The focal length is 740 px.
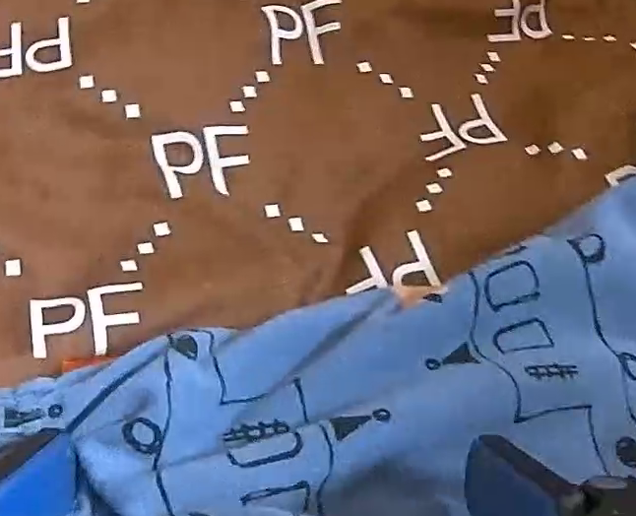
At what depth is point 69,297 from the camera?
19.5cm

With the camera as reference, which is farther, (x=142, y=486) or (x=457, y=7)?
(x=457, y=7)

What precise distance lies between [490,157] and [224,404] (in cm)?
14.1

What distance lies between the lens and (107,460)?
14.4 cm

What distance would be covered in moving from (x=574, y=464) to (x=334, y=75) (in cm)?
16.0

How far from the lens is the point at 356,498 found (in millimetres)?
154

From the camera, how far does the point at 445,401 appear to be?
172 mm

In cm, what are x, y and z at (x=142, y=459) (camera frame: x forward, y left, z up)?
(14.8, 3.7, -4.3)

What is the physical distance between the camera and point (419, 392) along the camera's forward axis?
17.3cm

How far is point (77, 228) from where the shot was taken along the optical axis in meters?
0.208

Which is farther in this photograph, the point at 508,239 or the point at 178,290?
the point at 508,239

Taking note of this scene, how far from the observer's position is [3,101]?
21.5cm

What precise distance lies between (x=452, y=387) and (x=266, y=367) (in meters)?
0.046

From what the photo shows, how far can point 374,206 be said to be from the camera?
0.244 metres

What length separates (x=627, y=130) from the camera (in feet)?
0.823

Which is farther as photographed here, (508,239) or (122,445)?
(508,239)

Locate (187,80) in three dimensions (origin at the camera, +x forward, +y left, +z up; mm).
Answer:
(239, 44, 60)

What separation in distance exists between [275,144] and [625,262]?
0.120m

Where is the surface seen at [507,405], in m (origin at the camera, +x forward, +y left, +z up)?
(0.175, -0.047, -0.036)

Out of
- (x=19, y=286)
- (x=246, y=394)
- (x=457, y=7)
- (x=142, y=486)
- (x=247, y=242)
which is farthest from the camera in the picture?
(x=457, y=7)

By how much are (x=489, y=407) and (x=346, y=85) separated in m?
0.136

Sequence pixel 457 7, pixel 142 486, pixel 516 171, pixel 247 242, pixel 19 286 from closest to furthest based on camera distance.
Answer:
pixel 142 486, pixel 19 286, pixel 247 242, pixel 516 171, pixel 457 7

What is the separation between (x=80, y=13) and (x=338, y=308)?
14.3 centimetres
